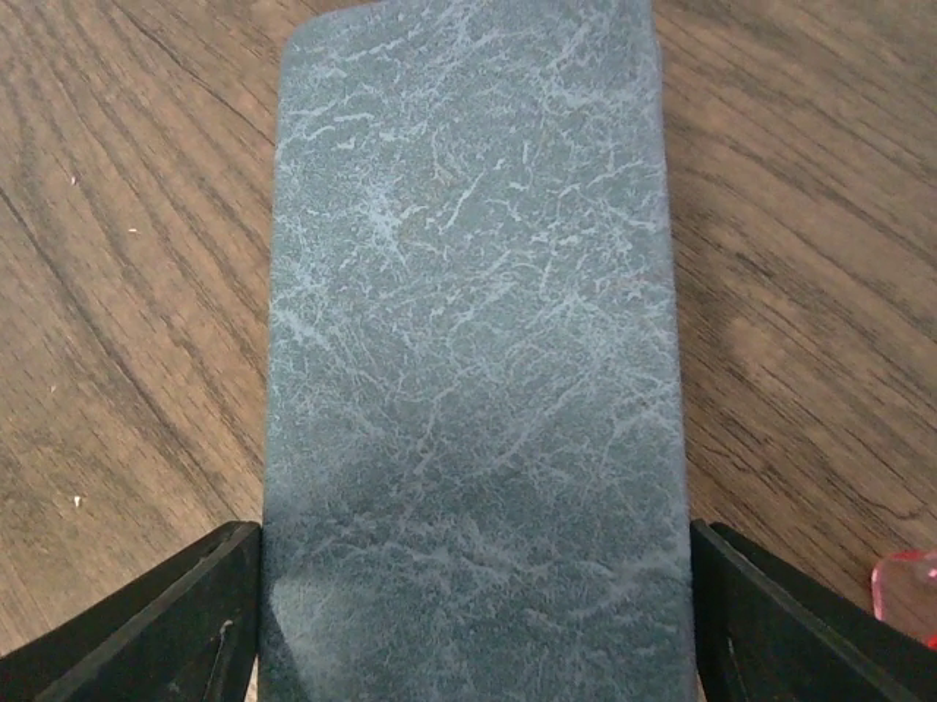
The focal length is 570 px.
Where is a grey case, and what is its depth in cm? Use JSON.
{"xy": [476, 540], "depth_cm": 8.1}
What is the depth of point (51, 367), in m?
0.144
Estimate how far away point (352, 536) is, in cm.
8.4
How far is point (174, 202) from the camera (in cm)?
14.3
